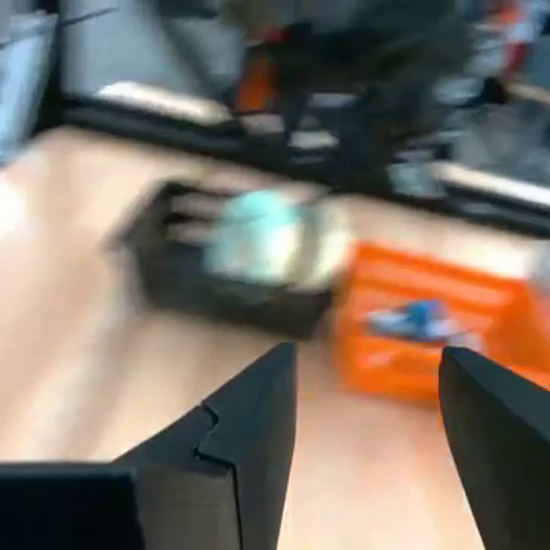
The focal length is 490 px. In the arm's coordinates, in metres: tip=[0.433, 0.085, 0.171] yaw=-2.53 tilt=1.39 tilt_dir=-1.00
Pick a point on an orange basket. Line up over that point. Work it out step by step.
Orange basket: pixel (388, 365)
Spot straight below the gripper: below the picture
Offset right in the picture ~ 0.059 m
Offset up in the picture ~ 0.145 m
Picture right, in the arm's axes = (cos(yaw), sin(yaw)) = (cos(-2.53), sin(-2.53)) = (-0.819, -0.574)
Picture up, in the arm's axes = (-sin(yaw), cos(yaw)) = (0.574, -0.819)
Move = offset right * picture right + offset up * picture up = 0.059 * (-0.819, -0.574) + 0.145 * (0.574, -0.819) = (0.035, -0.153) m
New position = tip + move = (0.433, 0.085) + (0.035, -0.153) = (0.468, -0.068) m
Length of the move = sqrt(0.035**2 + (-0.153)**2) = 0.157 m
Lined up to begin with (within 0.02 m)? 0.157 >= 0.02, so no
